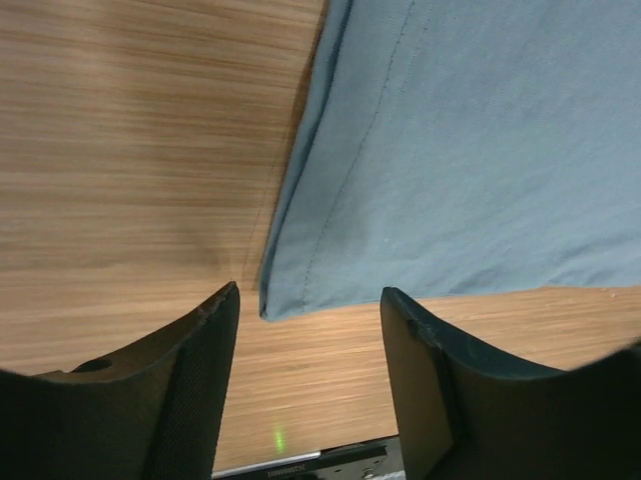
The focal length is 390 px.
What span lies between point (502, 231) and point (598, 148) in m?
0.051

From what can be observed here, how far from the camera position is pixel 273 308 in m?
0.173

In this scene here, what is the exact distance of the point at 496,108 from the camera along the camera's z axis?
135 mm

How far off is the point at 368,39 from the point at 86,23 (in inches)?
2.73

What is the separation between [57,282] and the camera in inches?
5.48

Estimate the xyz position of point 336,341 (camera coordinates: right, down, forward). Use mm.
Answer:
(8, 55, 219)

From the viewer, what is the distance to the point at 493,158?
15.2cm

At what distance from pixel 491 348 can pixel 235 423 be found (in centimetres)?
22.0

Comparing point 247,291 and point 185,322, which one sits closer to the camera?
point 185,322

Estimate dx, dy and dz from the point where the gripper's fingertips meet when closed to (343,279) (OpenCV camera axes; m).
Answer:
(0.013, -0.001, 0.030)

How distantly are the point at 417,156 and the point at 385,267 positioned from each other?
5.9 centimetres

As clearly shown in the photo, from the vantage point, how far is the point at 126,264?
0.142 m

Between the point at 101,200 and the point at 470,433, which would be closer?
the point at 470,433

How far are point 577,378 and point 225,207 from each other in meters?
0.114

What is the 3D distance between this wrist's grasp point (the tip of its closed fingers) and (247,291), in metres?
0.035

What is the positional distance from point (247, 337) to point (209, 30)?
0.140m

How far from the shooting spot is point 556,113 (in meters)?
0.144

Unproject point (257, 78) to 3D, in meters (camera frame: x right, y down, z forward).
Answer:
(-0.018, -0.045, 0.108)

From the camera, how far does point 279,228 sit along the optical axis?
0.484 feet

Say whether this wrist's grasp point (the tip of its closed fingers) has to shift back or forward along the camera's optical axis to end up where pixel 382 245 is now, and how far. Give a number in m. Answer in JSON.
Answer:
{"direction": "forward", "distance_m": 0.021}

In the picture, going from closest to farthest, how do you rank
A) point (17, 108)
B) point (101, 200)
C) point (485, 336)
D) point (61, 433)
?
1. point (61, 433)
2. point (17, 108)
3. point (101, 200)
4. point (485, 336)

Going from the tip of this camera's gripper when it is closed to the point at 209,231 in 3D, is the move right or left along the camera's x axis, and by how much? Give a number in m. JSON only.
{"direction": "left", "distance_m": 0.037}

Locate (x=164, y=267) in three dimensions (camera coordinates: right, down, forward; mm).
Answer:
(-59, 10, 147)

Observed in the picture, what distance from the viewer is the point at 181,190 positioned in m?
0.126

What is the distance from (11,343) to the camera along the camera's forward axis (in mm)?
154

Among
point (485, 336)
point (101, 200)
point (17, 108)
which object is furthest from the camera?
point (485, 336)

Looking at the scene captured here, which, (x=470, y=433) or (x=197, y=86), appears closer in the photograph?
(x=470, y=433)
